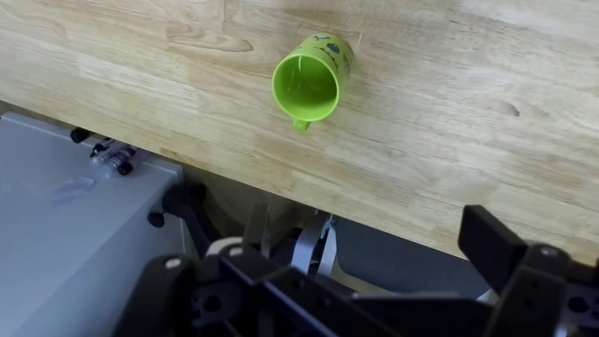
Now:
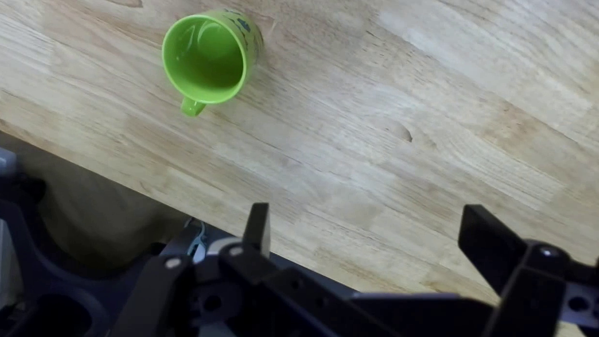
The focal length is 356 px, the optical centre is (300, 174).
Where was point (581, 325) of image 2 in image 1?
on the gripper
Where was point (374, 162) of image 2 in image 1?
[481, 142]
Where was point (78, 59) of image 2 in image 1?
[215, 99]
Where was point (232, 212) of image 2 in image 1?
[350, 202]
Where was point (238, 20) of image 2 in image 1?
[327, 45]
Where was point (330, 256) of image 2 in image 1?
[449, 234]
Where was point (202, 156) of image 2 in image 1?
[317, 158]
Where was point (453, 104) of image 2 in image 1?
[562, 70]
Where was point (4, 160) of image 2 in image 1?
[175, 172]
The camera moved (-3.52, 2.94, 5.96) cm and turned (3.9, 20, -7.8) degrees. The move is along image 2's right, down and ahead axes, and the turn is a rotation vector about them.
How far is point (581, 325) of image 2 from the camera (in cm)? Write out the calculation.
Same point in image 1: it moves with the camera, so can't triangulate
Estimated depth ≈ 11.6 cm
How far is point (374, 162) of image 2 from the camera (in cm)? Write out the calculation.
Same point in image 1: (481, 142)
Lens distortion: small
Without the rotation = (481, 142) rotated by (-3.9, -20, 7.8) degrees = (344, 183)
Parallax in x = 344 - 374 = -30 px
Pixels from centre = 344 - 300 = 44 px
Depth = (focal length × move right - pixels from centre × move ahead) / parallax = (356 × (-3.52) - 44 × 5.96) / (-30) = (-1253.12 - 262.24) / (-30) = -1515.36 / (-30) = 50.5 cm
